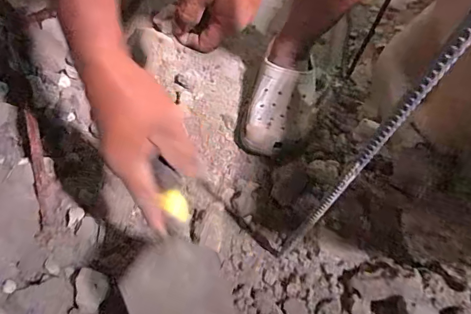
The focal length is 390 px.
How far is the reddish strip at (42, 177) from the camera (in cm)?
52.3
